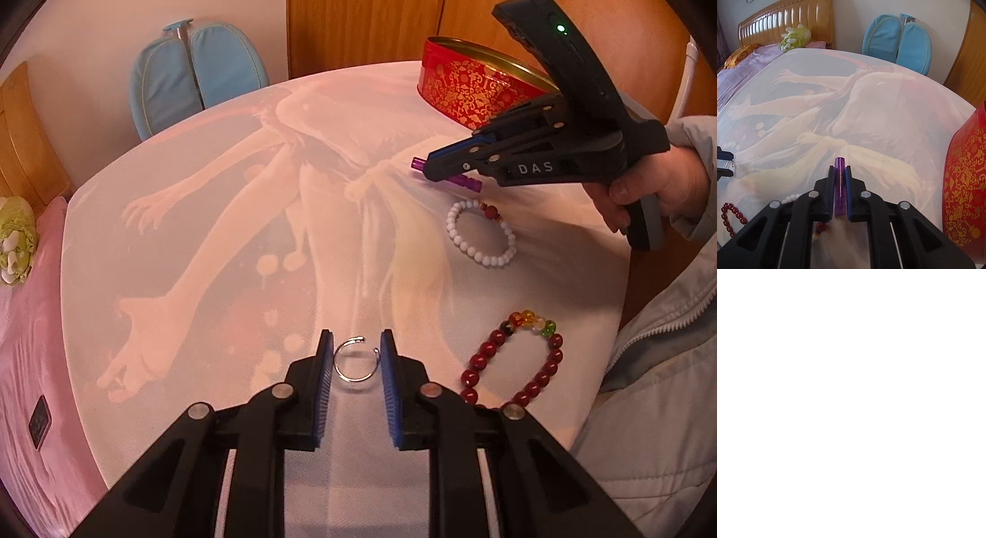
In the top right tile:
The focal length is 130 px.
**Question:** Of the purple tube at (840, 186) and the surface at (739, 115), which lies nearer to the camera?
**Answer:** The purple tube at (840, 186) is in front.

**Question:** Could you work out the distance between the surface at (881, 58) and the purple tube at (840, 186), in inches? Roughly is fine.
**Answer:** 31 in

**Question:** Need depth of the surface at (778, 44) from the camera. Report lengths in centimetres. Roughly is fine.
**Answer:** Close to 95 cm.

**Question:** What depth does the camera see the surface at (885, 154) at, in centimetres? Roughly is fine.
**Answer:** The camera is 14 cm from the surface at (885, 154).

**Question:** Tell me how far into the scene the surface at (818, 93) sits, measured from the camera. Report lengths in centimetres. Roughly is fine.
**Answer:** 19 cm from the camera.

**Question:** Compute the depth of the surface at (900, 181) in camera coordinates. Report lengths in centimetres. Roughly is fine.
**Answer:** I'd say 13 cm.

